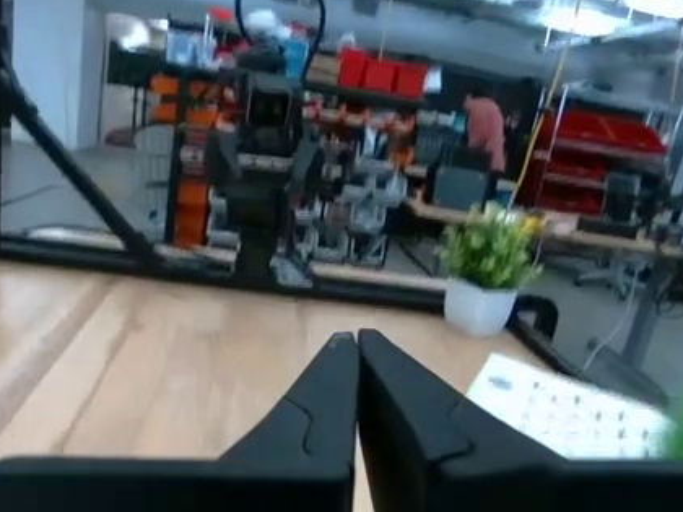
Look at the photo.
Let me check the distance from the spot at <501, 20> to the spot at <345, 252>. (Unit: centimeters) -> 338.1 centimeters.
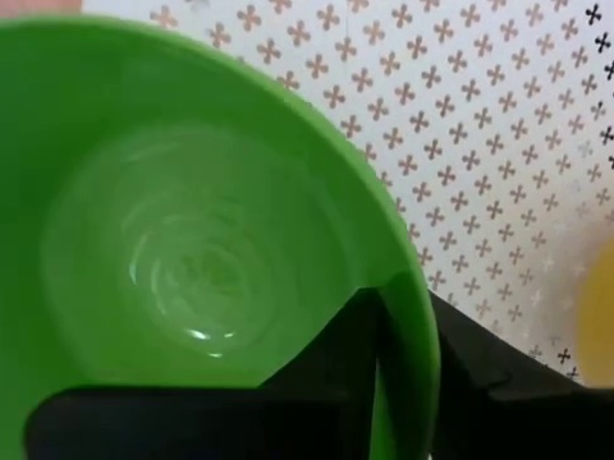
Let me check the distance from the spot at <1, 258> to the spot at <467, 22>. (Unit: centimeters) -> 15.9 centimeters.
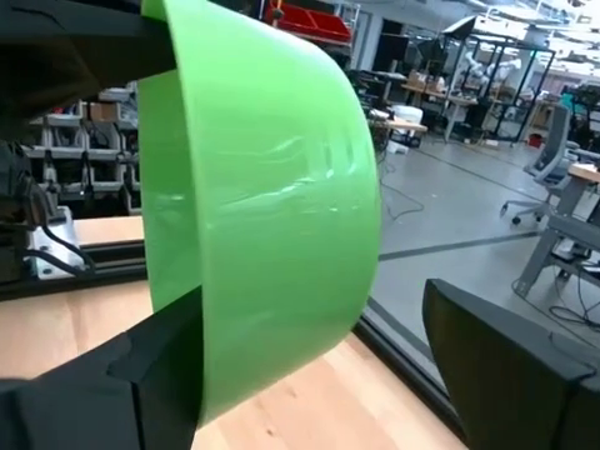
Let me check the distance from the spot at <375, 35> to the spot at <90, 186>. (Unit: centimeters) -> 431.5 centimeters.
